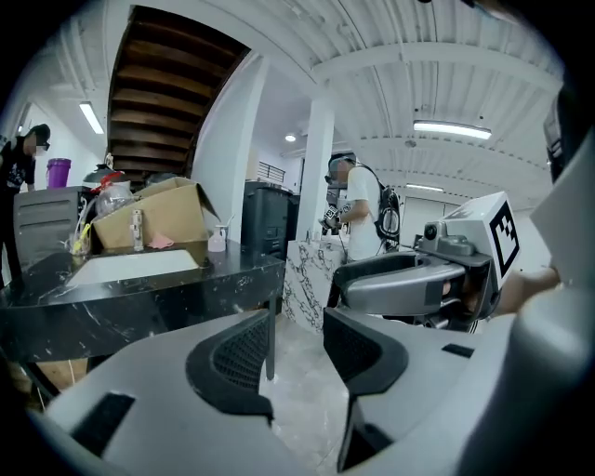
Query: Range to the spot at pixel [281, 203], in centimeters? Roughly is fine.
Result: Looks like 151 centimeters.
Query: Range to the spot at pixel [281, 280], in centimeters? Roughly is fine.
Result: Looks like 56 centimeters.
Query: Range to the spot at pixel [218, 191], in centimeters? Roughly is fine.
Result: Looks like 120 centimeters.
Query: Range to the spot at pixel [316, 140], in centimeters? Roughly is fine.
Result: Looks like 150 centimeters.
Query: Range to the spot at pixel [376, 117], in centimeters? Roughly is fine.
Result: Looks like 181 centimeters.
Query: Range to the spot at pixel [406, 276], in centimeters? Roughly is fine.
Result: Looks like 8 centimeters.
